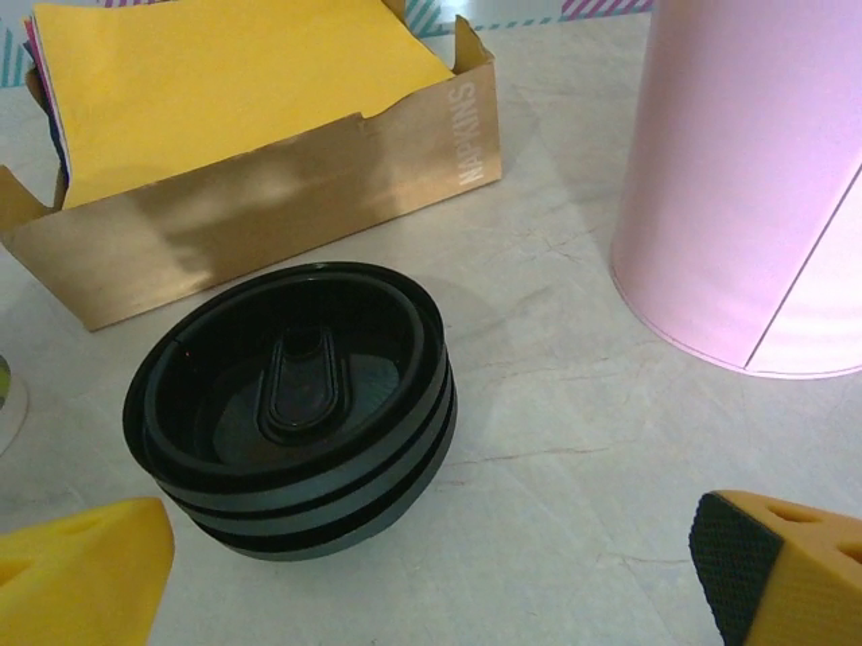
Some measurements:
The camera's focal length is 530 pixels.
left/right + up/down from the gripper's centerline to the cardboard box at pixel column 270, row 229
No need to be exact.

About 7 centimetres to the left and 1 centimetre up.

State the distance between the gripper fingertips and the black plastic lids at pixel column 290, row 404. No need to be exact.

8 centimetres in a straight line.

How far is it, along the gripper's heading, from the fingertips to the cardboard box at pixel column 270, row 229? No need to be exact.

The cardboard box at pixel column 270, row 229 is 15 centimetres ahead.

